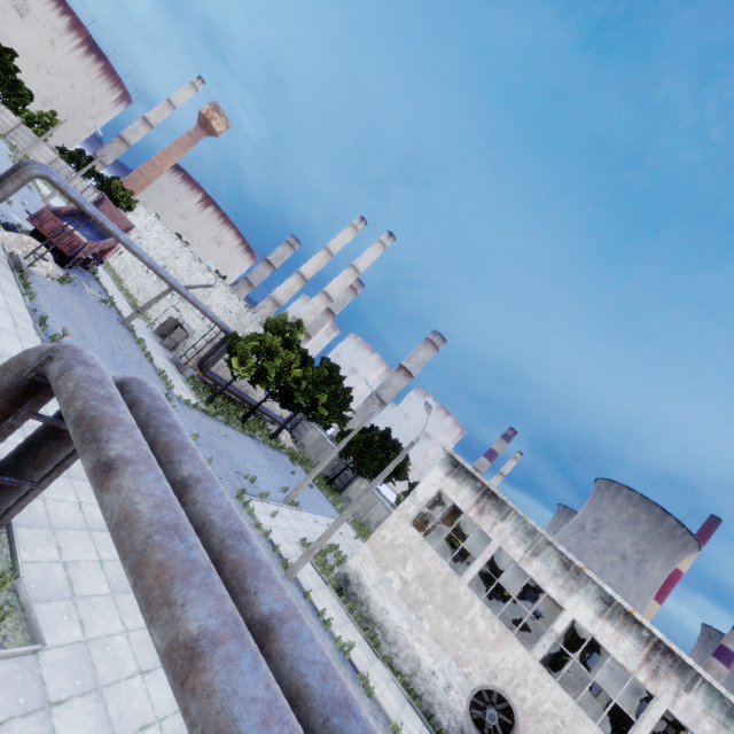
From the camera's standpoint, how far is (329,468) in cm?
4444

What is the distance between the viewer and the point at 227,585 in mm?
3746

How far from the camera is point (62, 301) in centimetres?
2211

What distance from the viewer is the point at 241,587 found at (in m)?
3.70

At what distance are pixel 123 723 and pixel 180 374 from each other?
26.2 m

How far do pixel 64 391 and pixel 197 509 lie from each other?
202 centimetres

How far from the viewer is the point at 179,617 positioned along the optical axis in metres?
2.74

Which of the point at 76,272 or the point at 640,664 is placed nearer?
the point at 640,664

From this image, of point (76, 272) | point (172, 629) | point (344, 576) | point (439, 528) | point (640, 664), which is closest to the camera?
point (172, 629)

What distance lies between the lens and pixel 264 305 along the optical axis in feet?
195

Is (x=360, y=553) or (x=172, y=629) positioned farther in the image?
(x=360, y=553)

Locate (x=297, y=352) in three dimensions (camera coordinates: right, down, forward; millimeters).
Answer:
(-6198, -1281, 32781)

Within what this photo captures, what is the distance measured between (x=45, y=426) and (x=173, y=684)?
4.73m

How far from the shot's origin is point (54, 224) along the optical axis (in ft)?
81.0

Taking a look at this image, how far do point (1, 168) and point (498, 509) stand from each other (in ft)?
187

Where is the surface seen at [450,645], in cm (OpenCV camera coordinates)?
(403, 1347, 1778)

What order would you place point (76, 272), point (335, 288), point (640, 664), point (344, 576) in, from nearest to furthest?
1. point (640, 664)
2. point (344, 576)
3. point (76, 272)
4. point (335, 288)

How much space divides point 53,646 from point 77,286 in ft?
89.4

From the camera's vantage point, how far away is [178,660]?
260cm

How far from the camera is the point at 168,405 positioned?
539cm

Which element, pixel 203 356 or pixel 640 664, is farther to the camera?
pixel 203 356

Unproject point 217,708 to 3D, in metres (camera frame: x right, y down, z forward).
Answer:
(-0.98, 2.24, 2.41)

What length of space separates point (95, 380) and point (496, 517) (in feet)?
65.5
